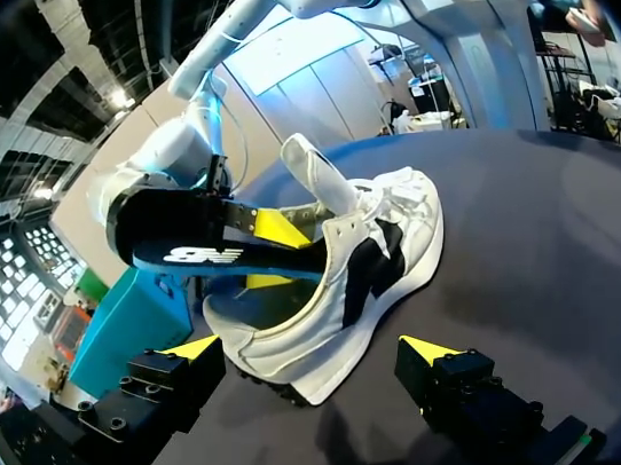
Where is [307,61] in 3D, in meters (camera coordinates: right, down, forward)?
(-0.026, -1.430, 1.651)

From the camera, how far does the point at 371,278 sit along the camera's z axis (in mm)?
187

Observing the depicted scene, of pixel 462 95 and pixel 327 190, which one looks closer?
pixel 327 190

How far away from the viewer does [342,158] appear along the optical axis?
2.046 ft

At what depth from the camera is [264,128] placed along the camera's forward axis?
2.127 meters

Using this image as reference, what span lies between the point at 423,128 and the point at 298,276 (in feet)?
7.868

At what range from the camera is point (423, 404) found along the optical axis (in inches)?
2.64

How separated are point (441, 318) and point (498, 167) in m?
0.255

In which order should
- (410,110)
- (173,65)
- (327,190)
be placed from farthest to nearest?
(173,65) > (410,110) > (327,190)

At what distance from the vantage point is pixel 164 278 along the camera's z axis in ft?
1.542

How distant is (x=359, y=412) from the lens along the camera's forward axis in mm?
152

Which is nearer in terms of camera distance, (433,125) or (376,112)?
(433,125)

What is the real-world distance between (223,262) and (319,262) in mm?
68

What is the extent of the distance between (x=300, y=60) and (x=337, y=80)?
82.4 cm

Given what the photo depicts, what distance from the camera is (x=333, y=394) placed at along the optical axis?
6.95 inches

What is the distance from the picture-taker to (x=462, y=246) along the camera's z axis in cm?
22.0

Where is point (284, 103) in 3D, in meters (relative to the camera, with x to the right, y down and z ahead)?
(-0.252, -1.271, 2.138)

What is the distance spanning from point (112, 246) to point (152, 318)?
0.254 metres

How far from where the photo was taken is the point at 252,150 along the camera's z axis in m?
2.159

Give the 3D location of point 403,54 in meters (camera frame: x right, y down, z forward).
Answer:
(0.990, -1.943, 1.947)

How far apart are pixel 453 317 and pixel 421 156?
33.5cm

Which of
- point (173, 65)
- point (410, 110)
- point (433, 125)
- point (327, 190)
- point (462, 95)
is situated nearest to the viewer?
point (327, 190)

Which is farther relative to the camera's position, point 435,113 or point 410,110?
point 410,110
